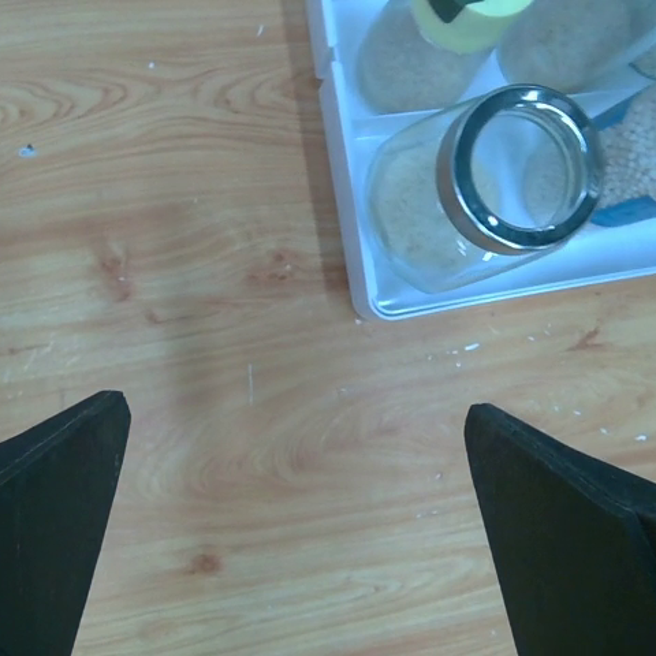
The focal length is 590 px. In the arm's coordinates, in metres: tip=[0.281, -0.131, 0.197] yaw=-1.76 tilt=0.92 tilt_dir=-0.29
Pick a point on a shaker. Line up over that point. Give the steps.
Shaker: at (465, 224)
Where the gripper would land: (255, 379)
Error right in the image ≈ 0.079 m
Error up in the image ≈ 0.067 m
Image right, in the arm's axes = (cos(yaw), sin(yaw)) = (cos(-1.76), sin(-1.76)) = (-0.188, -0.982)
Image up, in the arm's axes = (-sin(yaw), cos(yaw)) = (0.982, -0.188)
Move = error right × image right + error up × image up = 0.079 × (-0.188, -0.982) + 0.067 × (0.982, -0.188) = (0.051, -0.090) m
Target = tip + move = (0.281, -0.131) + (0.051, -0.090) = (0.332, -0.221) m
Length of the move = √(0.051² + (-0.090)²) = 0.103 m
Lined up to begin with (within 0.02 m)? 0.103 ≥ 0.02, so no
